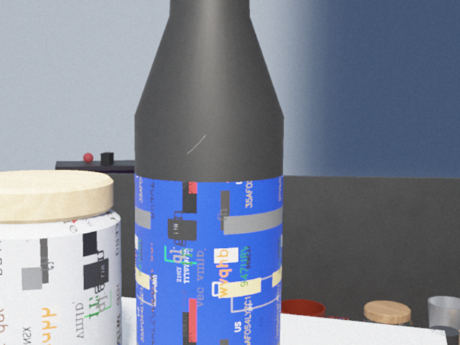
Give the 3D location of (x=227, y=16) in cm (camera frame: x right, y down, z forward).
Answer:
(-0.1, -5.8, 22.5)

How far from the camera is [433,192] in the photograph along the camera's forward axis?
4.396 ft

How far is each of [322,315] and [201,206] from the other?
907 mm

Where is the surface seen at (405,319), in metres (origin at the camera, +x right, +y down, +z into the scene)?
(0.269, 0.226, 0.932)

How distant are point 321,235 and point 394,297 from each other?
0.219 meters

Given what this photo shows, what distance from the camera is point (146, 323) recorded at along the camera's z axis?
23.4 centimetres

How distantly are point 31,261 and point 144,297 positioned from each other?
0.051 meters

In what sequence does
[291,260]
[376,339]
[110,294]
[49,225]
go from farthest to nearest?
[291,260]
[376,339]
[110,294]
[49,225]

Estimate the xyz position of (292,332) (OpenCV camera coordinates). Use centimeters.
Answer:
(3.9, 10.1, 38.1)

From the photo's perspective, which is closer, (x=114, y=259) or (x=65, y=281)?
(x=65, y=281)

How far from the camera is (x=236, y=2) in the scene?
22.7 centimetres

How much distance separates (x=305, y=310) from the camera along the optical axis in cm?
114.0

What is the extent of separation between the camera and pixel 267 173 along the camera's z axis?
0.227 metres

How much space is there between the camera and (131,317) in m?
0.406

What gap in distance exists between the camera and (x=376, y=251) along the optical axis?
4.462 feet

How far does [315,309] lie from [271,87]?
950 mm

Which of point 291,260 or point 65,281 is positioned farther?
point 291,260

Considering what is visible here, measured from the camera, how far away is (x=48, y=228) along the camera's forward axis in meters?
0.251

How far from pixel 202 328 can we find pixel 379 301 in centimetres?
82.3

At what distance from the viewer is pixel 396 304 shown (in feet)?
3.203

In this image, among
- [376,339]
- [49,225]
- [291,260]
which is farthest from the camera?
[291,260]

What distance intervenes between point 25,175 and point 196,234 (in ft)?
0.382

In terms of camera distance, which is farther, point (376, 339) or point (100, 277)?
point (376, 339)
